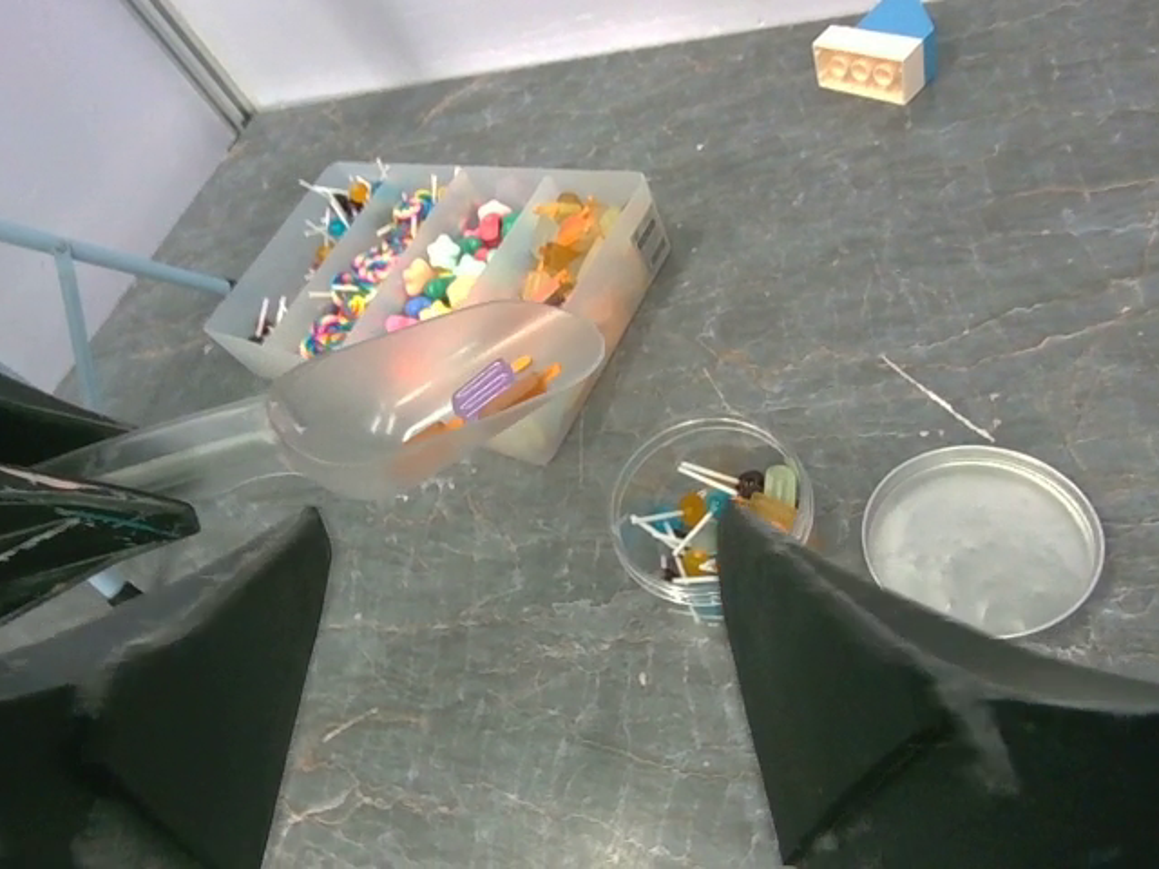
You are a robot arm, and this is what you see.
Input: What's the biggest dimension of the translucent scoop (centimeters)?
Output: Best guess, 15.8cm.
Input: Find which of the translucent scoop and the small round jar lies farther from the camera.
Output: The small round jar is farther.
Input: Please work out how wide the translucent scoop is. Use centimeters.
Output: About 5.1cm across.
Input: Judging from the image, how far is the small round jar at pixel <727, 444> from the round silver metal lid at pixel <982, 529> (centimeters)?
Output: approx 11.9cm
